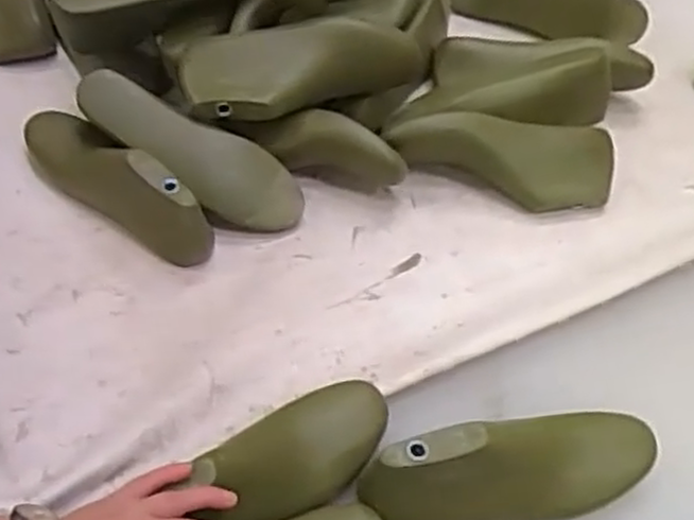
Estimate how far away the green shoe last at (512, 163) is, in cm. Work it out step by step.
Edge pixels: (384, 137), (613, 165)
Real span ≈ 24.2 cm
Span in pixels = sqrt((613 - 384)^2 + (165 - 137)^2) = 231 px
Focal length ≈ 820 px
Distance from the camera = focal length * real span / span in pixels = 820 * 24.2 / 231 = 85.9 cm
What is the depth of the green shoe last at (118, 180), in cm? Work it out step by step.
Edge pixels: (25, 123), (213, 246)
Real span ≈ 21.9 cm
Span in pixels = sqrt((213 - 25)^2 + (246 - 123)^2) = 225 px
Distance from the camera = focal length * real span / span in pixels = 820 * 21.9 / 225 = 79.8 cm
